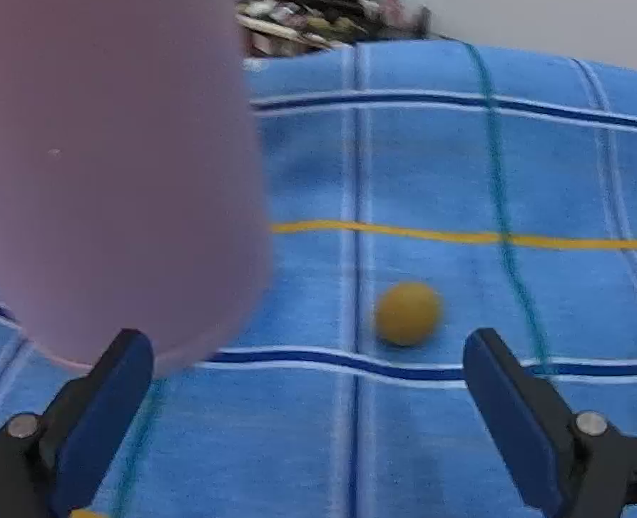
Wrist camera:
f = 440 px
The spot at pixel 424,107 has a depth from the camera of 225 mm.
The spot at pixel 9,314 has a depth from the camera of 175 mm.
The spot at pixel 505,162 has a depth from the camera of 219 mm.
